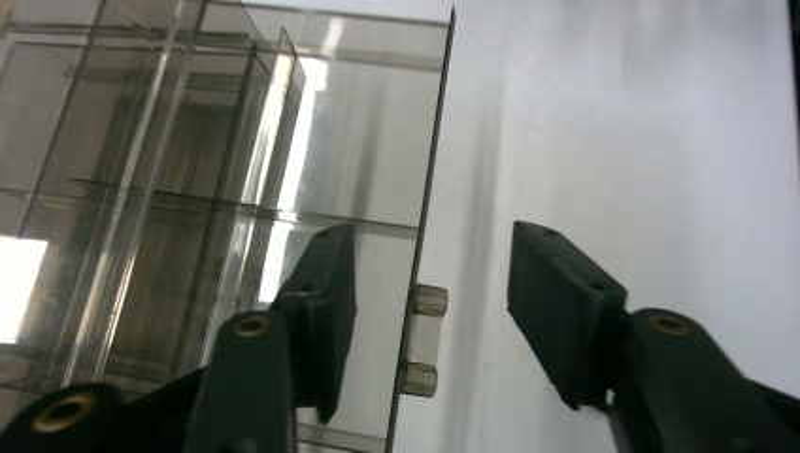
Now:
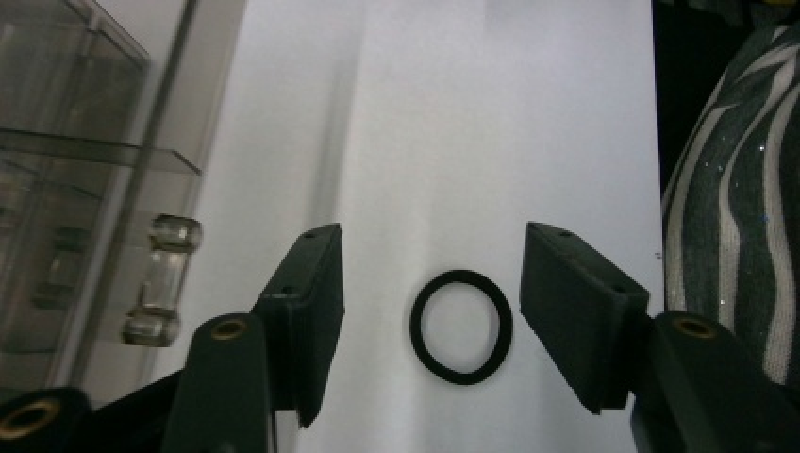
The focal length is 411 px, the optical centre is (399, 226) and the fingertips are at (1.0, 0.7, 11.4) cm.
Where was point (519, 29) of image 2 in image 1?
[656, 78]
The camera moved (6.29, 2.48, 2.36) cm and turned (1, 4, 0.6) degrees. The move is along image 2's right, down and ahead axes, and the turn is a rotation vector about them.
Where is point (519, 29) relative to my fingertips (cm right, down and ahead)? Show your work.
Match in image 1: (656, 78)
Lens distortion: small
Without the rotation = (656, 78) rotated by (-1, -4, -0.6) degrees = (615, 89)
Parallax in x = 615 - 519 = 96 px
Pixels from centre = 615 - 399 = 216 px
Depth = (focal length * move right - pixels from centre * move ahead) / parallax = (411 * 6.29 - 216 * 2.36) / 96 = (2585.19 - 509.76) / 96 = 2075.43 / 96 = 21.6 cm
Right of the camera = (x - centre x) * depth / focal length = (519 - 399) * 21.6 / 411 = 6.3 cm
Down from the camera = (y - centre y) * depth / focal length = (29 - 226) * 21.6 / 411 = -10.4 cm
From the fingertips = (right, down, depth) - fingertips = (6.3, -10.4, 21.6) - (1.0, 0.7, 11.4) = (5.3, -11.1, 10.2) cm
If I closed now, would that point be between the fingertips? no
